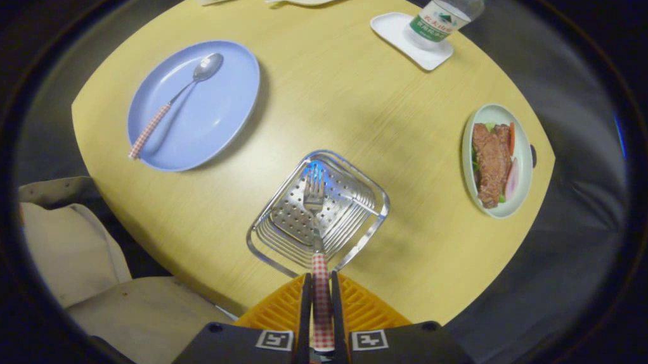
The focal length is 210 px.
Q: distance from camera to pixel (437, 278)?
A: about 27.9 cm
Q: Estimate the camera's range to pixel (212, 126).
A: about 23.7 cm
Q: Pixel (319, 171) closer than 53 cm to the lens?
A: yes
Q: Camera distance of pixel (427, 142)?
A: about 26.2 cm
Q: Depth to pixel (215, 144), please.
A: about 23.1 cm
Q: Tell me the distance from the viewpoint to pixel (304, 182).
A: about 24.6 cm
